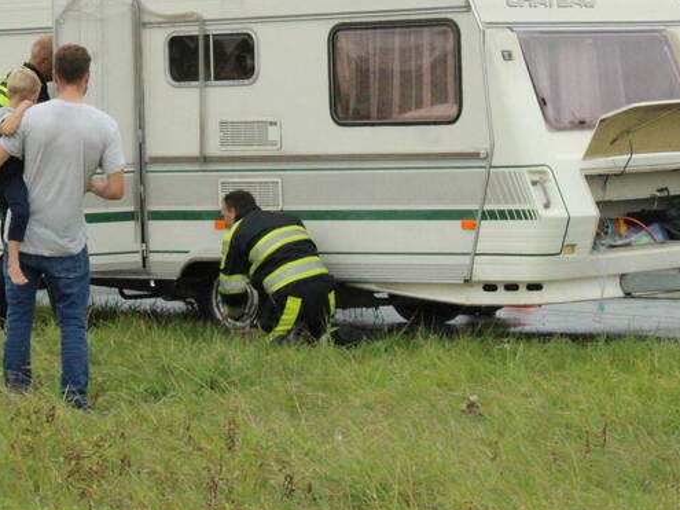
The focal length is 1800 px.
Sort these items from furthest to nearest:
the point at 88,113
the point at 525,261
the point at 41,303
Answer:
the point at 41,303, the point at 525,261, the point at 88,113

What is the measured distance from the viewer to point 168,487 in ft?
24.2

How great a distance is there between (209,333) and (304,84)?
5.74 feet

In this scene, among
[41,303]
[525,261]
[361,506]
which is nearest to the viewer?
[361,506]

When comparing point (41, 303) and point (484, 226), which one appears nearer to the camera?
point (484, 226)

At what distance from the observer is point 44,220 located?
9.21 m

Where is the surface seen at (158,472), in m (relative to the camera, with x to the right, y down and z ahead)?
(-0.75, 0.89, 7.50)

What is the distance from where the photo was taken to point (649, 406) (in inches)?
343

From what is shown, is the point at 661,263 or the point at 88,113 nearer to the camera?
the point at 88,113

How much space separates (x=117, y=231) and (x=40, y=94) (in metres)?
1.12

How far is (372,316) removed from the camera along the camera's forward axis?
45.5 feet

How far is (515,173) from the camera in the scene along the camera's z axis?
436 inches

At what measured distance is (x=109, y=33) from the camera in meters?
12.6

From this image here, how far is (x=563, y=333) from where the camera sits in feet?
41.5

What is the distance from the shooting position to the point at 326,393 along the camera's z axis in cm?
941

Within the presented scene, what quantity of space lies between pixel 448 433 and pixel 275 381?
1643mm

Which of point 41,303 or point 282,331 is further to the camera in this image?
point 41,303

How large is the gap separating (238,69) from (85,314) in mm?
3294

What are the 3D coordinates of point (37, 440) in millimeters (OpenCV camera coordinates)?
(-1326, 813, 7969)

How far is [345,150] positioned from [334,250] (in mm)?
661

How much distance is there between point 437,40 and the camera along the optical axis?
37.4ft

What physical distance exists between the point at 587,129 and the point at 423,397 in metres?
2.87

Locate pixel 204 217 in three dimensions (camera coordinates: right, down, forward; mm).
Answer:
(-925, -253, 12279)
